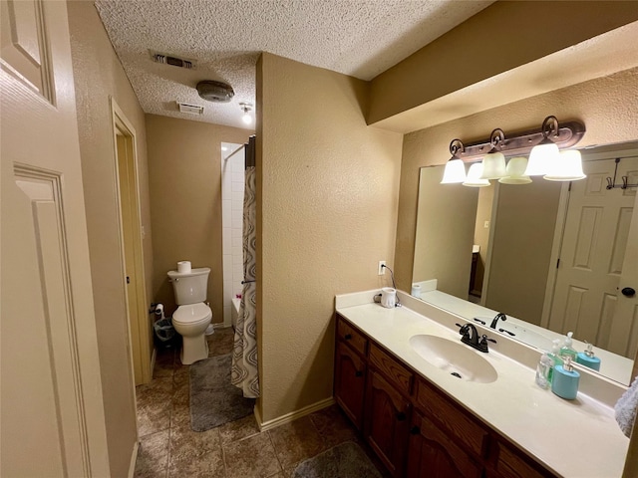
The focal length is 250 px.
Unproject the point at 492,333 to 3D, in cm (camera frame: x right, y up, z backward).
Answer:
(96, -52, -141)

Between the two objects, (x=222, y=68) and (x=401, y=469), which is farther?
(x=222, y=68)

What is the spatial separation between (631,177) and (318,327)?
174 cm

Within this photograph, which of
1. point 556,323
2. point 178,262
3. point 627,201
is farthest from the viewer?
point 178,262

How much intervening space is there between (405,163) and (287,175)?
0.97m

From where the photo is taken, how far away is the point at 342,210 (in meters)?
1.82

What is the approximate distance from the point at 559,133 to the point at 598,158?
18 cm

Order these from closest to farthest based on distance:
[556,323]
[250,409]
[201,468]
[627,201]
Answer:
[627,201], [556,323], [201,468], [250,409]

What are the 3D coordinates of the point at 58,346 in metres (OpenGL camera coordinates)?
(-0.47, -0.19, -0.46)

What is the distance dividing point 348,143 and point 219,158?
176 centimetres

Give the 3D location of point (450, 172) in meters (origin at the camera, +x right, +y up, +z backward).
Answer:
(0.81, 0.41, -1.58)

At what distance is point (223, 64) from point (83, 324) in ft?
5.48

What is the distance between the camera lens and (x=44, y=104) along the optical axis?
0.44 m

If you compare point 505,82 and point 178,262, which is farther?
point 178,262

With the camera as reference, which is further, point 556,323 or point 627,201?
point 556,323

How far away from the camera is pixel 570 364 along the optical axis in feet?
3.54

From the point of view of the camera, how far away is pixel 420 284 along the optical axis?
1.92m

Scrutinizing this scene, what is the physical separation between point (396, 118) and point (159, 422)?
8.65ft

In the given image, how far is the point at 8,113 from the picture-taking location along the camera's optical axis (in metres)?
0.35

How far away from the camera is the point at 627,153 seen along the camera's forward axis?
3.37 ft

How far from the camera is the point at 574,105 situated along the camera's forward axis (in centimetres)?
113

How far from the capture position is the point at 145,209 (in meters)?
2.36

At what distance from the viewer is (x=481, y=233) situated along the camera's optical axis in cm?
158
